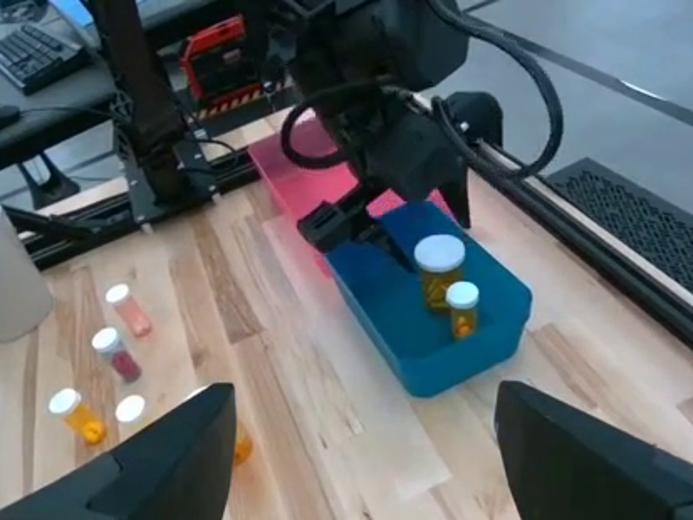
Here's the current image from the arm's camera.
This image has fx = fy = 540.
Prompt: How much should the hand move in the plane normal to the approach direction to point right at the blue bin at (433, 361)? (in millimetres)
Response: right by 90, then down by 143

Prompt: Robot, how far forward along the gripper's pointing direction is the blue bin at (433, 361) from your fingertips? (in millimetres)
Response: 302

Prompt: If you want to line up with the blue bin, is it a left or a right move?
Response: right

